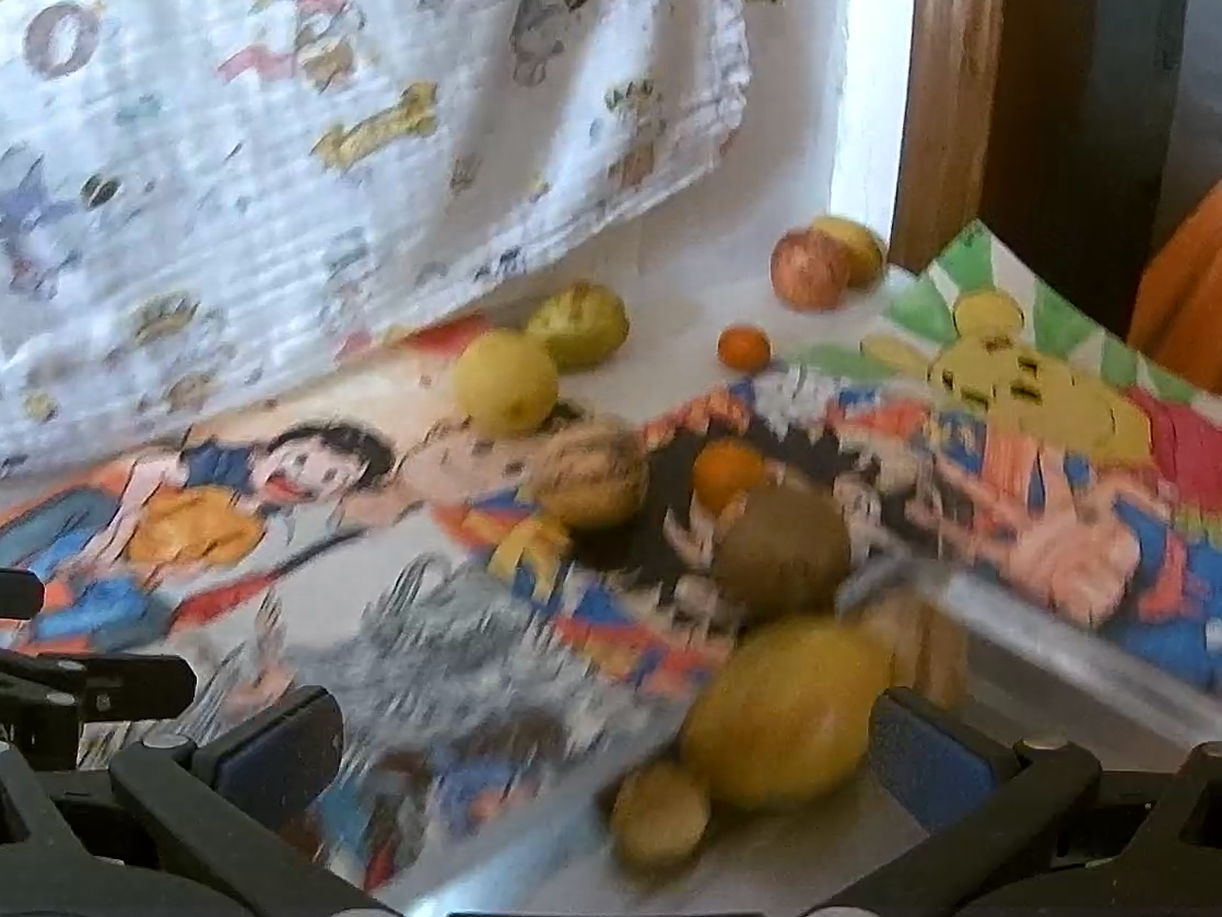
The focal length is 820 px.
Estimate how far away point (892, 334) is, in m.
0.56
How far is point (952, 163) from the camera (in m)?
0.57
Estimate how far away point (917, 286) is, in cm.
58.9
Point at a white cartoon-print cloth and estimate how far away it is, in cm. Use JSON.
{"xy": [137, 82], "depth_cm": 29.0}
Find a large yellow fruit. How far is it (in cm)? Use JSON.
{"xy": [774, 733], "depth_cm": 23.0}
